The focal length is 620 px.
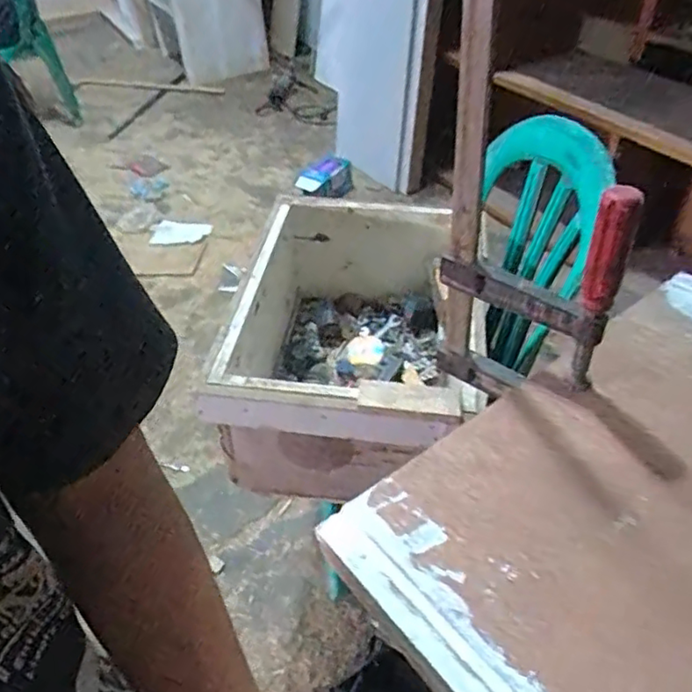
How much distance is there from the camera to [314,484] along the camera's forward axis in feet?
3.006

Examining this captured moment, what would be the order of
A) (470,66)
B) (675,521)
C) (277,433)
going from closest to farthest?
1. (470,66)
2. (675,521)
3. (277,433)

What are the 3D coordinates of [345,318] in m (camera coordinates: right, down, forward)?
(-0.001, -0.053, 1.193)

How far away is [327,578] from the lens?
1.259 metres

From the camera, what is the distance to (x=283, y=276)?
1201 mm

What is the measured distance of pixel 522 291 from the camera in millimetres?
560

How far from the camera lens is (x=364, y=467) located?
880 mm

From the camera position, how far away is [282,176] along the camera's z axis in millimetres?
2295

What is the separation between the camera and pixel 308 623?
1230 millimetres

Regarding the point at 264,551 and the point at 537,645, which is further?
the point at 264,551

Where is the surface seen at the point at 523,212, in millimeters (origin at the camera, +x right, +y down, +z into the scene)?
(562, -420, 1952)

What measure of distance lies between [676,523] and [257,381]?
0.503 metres

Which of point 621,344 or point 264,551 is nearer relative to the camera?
point 621,344

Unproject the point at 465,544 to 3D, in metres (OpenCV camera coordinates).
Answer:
(0.090, 0.149, 0.464)

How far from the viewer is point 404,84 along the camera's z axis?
5.898 feet

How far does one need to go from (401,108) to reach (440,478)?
1612mm

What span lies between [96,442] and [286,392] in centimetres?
44.7

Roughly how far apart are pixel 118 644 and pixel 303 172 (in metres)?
1.982

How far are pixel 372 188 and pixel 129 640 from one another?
2.167m

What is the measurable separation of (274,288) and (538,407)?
28.74 inches

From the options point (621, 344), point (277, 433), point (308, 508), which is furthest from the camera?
point (308, 508)

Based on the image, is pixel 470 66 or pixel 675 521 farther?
pixel 675 521

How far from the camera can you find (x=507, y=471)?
51.5cm
